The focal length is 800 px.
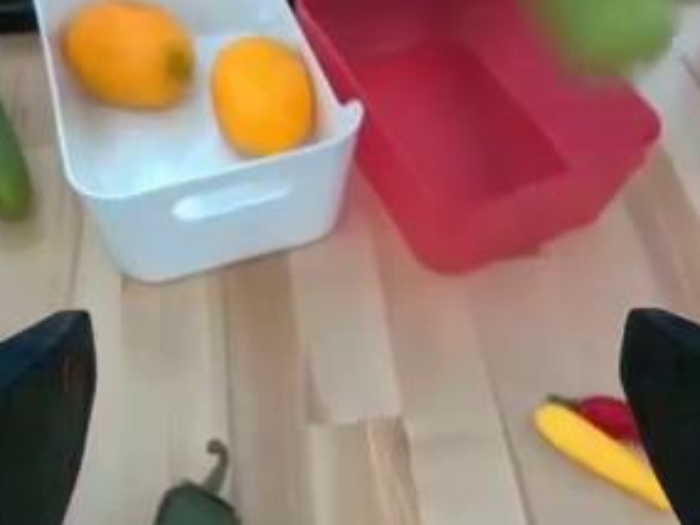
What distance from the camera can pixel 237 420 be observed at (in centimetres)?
36.7

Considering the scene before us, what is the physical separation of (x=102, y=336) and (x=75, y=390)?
0.304 meters

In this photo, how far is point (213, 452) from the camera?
1.173ft

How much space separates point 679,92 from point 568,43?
237 millimetres

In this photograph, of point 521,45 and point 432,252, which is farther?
point 521,45

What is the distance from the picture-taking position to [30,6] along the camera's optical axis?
50.7 cm

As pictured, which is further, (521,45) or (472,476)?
(521,45)

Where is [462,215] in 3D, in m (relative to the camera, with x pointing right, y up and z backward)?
(0.050, 0.022, -0.368)

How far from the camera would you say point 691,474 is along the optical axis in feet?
0.316

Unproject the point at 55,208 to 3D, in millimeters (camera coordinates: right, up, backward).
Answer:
(-164, 30, -432)

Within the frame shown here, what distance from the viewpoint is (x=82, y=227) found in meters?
0.425

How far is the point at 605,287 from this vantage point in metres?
0.417

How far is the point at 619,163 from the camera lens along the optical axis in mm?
391

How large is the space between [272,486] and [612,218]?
23.2 cm

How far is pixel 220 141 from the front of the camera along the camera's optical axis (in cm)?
45.4

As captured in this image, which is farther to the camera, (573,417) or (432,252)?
(432,252)

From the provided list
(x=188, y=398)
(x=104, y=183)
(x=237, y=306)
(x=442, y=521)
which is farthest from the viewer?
(x=104, y=183)

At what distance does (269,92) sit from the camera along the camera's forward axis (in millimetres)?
420

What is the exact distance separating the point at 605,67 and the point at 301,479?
0.209m

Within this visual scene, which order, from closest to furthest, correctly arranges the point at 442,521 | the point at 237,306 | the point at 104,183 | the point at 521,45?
1. the point at 442,521
2. the point at 237,306
3. the point at 104,183
4. the point at 521,45

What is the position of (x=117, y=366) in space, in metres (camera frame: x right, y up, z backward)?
(-0.112, -0.050, -0.379)

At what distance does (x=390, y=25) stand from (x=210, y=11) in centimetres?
11.5

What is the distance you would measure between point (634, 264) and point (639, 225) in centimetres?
2.6
